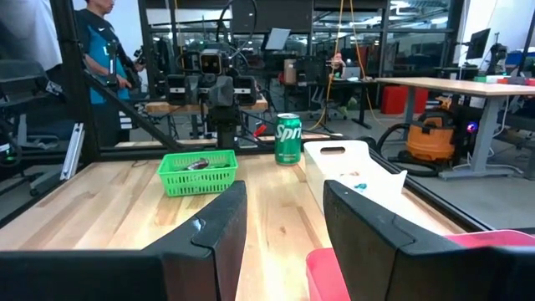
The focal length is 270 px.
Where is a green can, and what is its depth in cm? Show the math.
Position in the image: (288, 128)
Endpoints: (288, 113), (288, 164)
Size in pixels = 164 - 113 = 51 px
Actual size: about 12.4 cm
Depth = focal length * actual size / size in pixels = 270 * 12.4 / 51 = 65.6 cm
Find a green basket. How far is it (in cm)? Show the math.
Position in the image: (211, 180)
Endpoints: (160, 176), (236, 170)
Size in pixels = sqrt((236 - 160)^2 + (176 - 170)^2) = 76 px
Actual size: about 14.0 cm
Depth = focal length * actual size / size in pixels = 270 * 14.0 / 76 = 49.7 cm
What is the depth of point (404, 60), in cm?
481.8
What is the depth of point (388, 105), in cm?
497.4
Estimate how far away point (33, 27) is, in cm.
280.6
